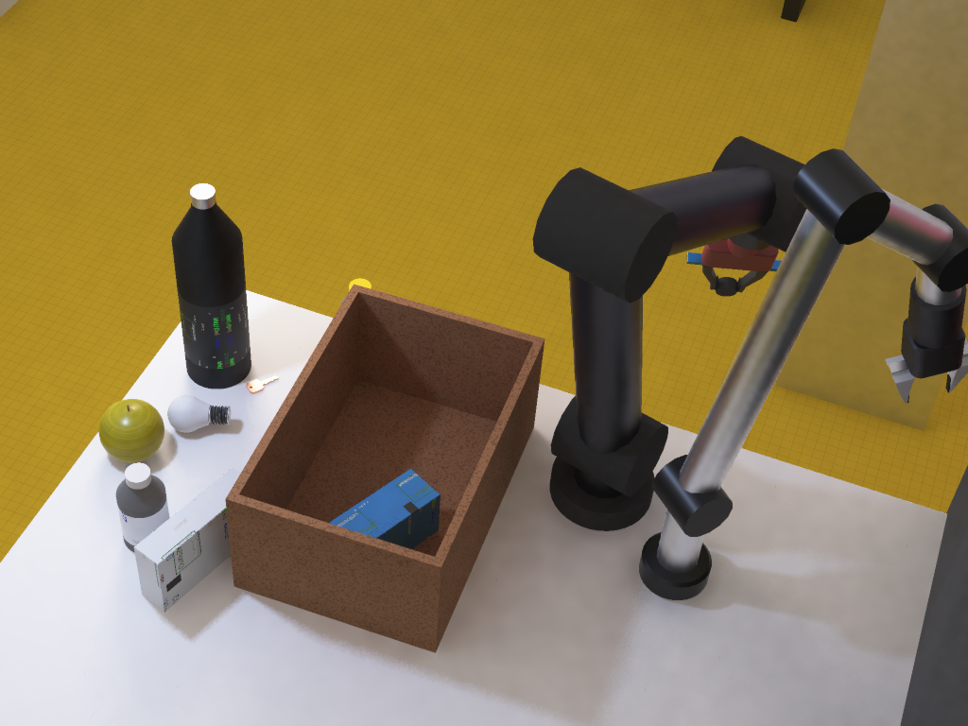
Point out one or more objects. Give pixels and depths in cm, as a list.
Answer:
- key (259,385): 211.8 cm
- cap (727,286): 207.0 cm

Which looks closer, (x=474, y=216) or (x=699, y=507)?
(x=699, y=507)

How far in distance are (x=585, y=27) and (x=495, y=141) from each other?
56.8 centimetres

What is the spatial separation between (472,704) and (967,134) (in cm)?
155.4

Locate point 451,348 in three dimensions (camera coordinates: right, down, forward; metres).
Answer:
(-0.042, -0.019, 2.030)

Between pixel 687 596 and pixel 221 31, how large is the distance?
8.898 ft

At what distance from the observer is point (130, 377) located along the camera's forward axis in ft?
10.841

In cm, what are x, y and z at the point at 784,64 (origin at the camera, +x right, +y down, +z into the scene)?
(80.7, -80.2, 421.7)

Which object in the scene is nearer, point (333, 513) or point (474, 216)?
point (333, 513)

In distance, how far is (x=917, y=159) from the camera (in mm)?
2876

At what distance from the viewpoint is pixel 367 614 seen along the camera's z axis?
6.039 feet

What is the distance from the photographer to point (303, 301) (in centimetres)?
349.2

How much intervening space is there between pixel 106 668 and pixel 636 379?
27.38 inches

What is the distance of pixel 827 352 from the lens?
327.3 centimetres

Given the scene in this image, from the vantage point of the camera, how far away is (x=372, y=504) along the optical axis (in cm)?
189.8

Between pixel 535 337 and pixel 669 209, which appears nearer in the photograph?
pixel 669 209

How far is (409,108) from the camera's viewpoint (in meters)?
3.992

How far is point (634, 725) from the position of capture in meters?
1.797
